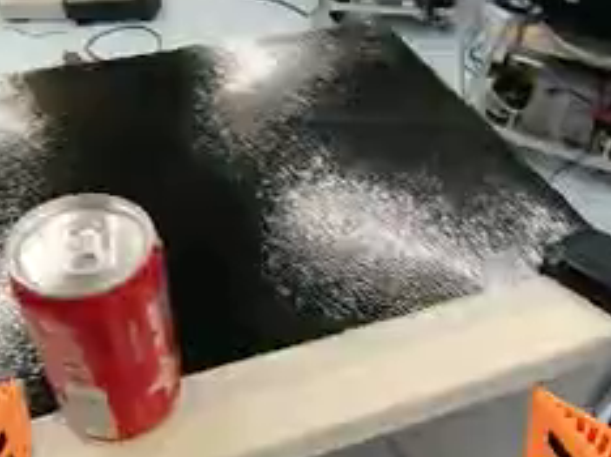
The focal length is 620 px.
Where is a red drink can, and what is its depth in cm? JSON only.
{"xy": [97, 325], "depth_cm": 23.1}
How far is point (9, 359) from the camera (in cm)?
32.7
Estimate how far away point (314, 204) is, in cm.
41.0
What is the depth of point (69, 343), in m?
0.24
